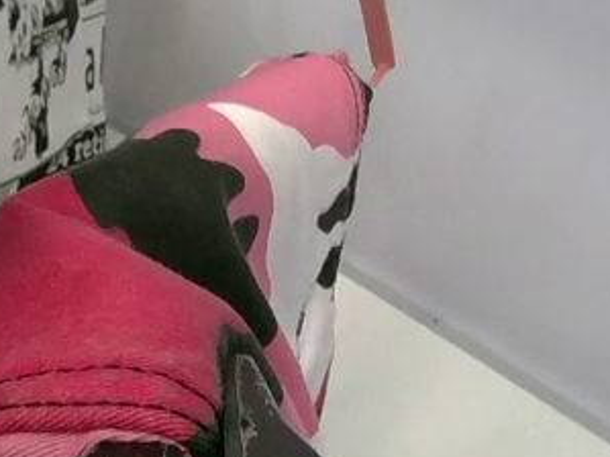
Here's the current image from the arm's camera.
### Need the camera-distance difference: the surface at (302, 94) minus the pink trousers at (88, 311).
Approx. 13.1 cm

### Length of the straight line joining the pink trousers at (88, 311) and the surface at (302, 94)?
Approx. 14.6 cm

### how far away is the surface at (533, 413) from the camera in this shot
Approx. 64.8 cm

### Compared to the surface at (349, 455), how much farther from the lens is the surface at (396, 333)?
Approx. 10.2 cm

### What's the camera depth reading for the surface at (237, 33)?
Approx. 70.6 cm

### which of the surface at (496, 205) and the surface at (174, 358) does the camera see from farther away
The surface at (496, 205)

